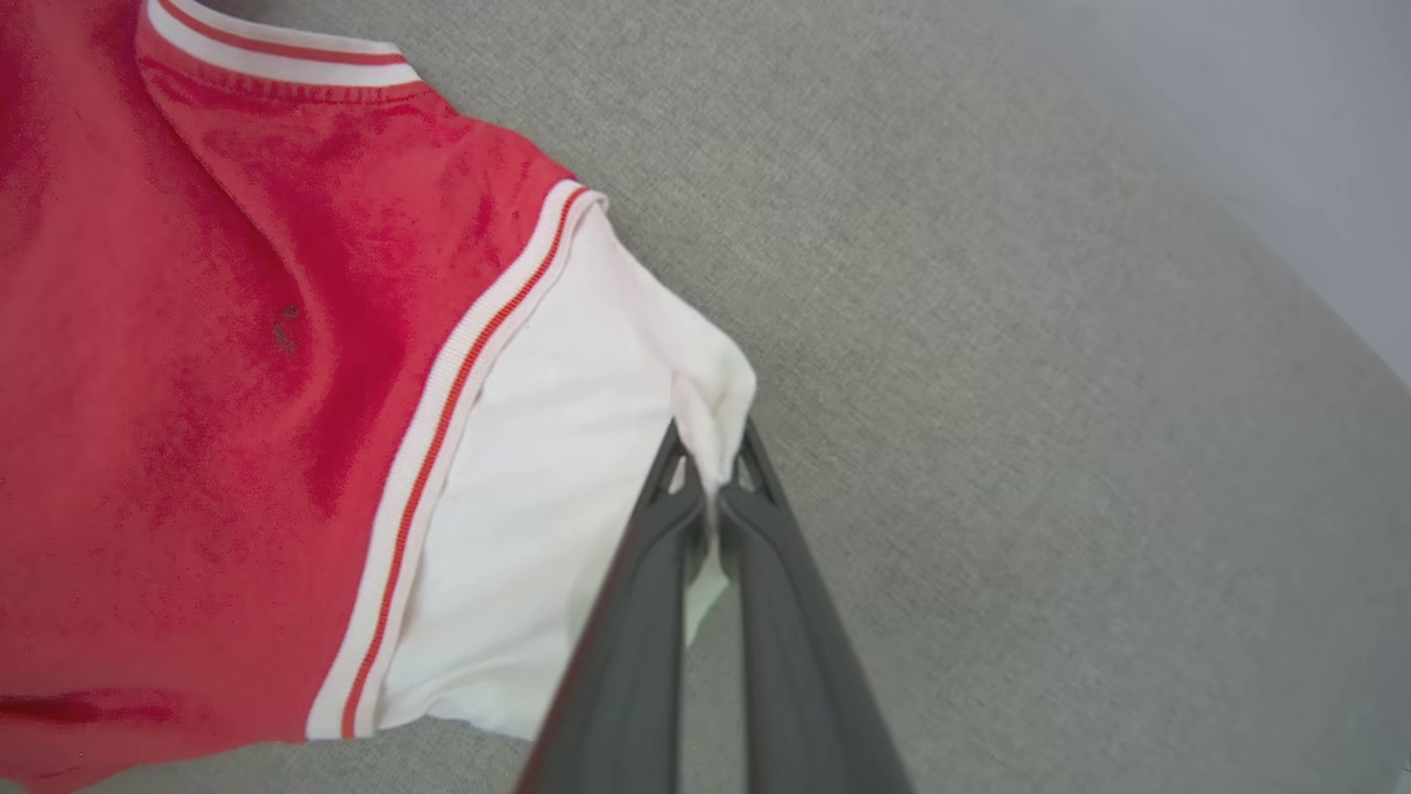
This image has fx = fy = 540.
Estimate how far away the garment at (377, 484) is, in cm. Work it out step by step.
Actual size: about 20.7 cm
Opposite edges: (377, 43), (377, 727)
Apparent size = 727 - 43 = 684 px
Distance = focal length * actual size / apparent size = 540 * 20.7 / 684 = 16.3 cm
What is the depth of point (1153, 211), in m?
0.223
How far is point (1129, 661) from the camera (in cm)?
19.3
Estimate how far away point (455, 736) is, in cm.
16.2
